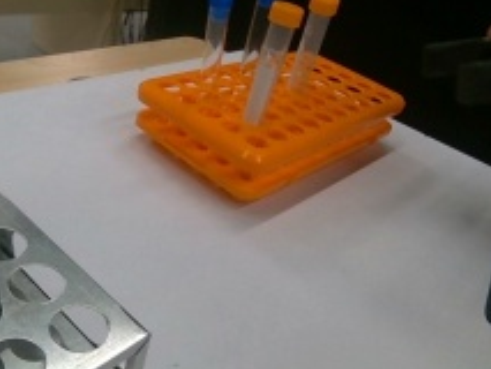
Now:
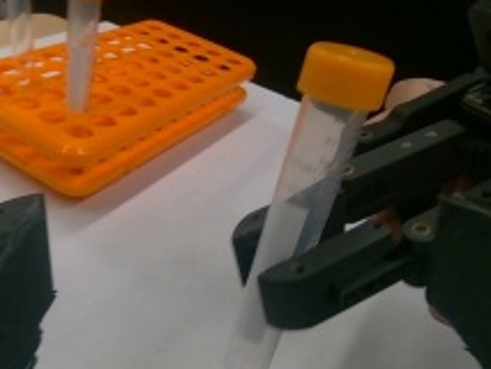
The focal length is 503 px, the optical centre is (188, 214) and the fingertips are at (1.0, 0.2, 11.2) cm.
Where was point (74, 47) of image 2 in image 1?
[261, 67]
